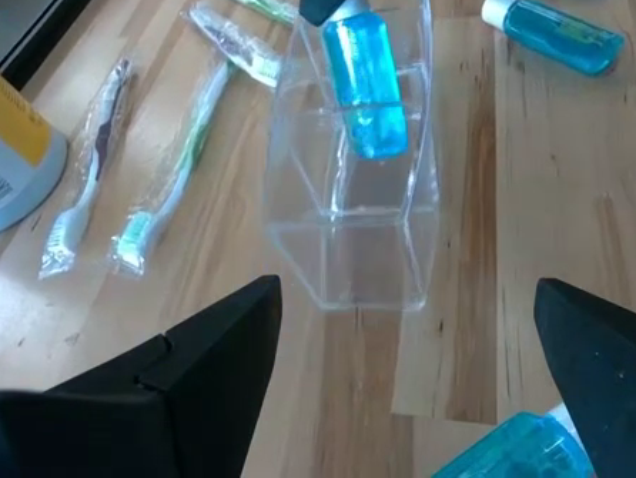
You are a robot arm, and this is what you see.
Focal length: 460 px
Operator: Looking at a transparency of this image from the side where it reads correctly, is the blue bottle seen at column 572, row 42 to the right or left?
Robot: Right
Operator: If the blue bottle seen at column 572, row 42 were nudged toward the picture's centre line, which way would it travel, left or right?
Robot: Left
